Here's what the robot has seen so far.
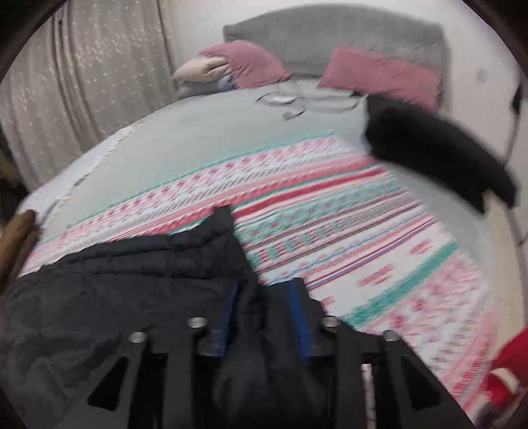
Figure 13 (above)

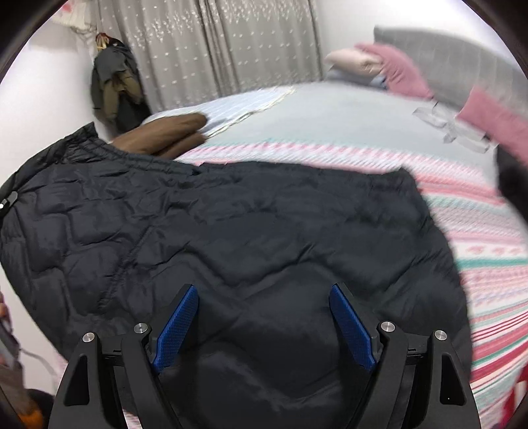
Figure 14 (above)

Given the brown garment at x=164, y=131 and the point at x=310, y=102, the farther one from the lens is the point at x=310, y=102.
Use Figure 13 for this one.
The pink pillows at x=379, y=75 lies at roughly 69.1 cm from the camera.
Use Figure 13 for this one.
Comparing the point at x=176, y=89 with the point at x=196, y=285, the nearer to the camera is the point at x=196, y=285.
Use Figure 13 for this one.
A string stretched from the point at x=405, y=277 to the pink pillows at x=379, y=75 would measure 101.0 cm.
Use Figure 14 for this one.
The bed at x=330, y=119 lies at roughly 54.5 cm from the camera.
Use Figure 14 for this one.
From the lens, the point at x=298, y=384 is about 8.4 cm away.
